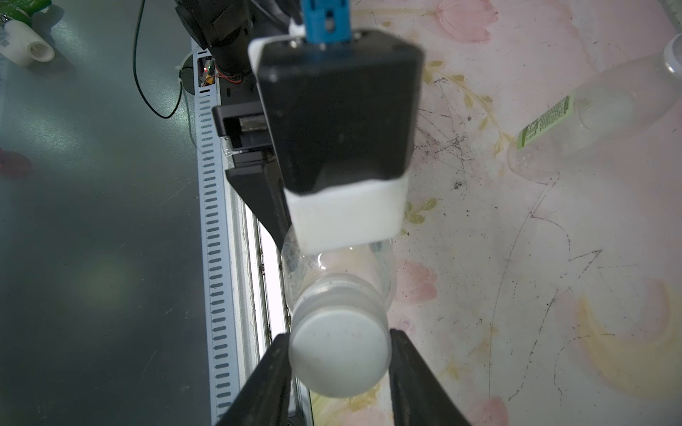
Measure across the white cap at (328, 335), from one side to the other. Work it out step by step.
Actual size ≈ 3.5 cm
Edges: (291, 335), (389, 335)
Apparent size = 389 - 291 = 98 px
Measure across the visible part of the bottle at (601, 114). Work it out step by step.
Actual size ≈ 6.4 cm
Edges: (585, 82), (613, 139)
Apparent size = √((613 - 585)² + (139 - 82)²) = 64 px
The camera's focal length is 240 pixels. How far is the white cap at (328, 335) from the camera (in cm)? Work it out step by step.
Distance from the camera = focal length · actual size / apparent size = 240 · 3.5 / 98 = 8.6 cm
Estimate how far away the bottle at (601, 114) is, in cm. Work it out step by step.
Distance from the camera = focal length · actual size / apparent size = 240 · 6.4 / 64 = 24.0 cm
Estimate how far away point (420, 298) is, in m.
0.337
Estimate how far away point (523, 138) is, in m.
0.336
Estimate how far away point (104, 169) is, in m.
0.392
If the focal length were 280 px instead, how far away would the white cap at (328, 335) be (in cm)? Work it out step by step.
Distance from the camera = focal length · actual size / apparent size = 280 · 3.5 / 98 = 10.0 cm
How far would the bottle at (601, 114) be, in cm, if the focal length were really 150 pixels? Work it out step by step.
Distance from the camera = focal length · actual size / apparent size = 150 · 6.4 / 64 = 15.0 cm
